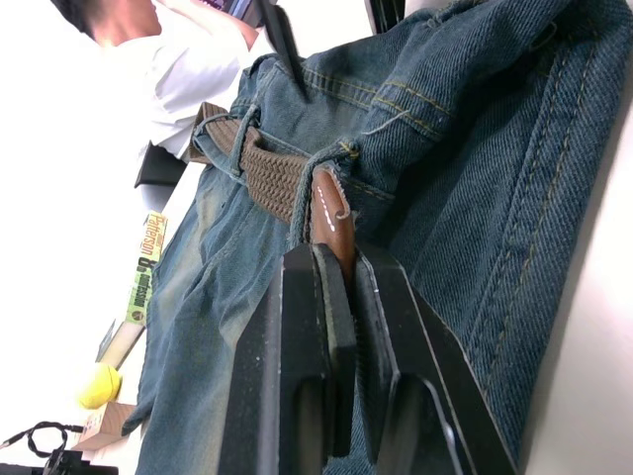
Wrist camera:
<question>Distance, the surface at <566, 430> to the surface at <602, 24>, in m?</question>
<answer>The distance is about 0.111 m.</answer>
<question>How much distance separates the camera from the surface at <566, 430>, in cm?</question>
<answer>8.6 cm or so.</answer>
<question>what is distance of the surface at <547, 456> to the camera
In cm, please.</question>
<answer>The surface at <547, 456> sits about 8.7 cm away.</answer>
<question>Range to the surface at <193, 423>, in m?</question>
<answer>The camera is 0.275 m from the surface at <193, 423>.</answer>
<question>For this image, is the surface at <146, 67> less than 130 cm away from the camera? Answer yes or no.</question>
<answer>Yes</answer>
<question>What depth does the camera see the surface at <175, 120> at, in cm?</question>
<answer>Approximately 88.7 cm.</answer>
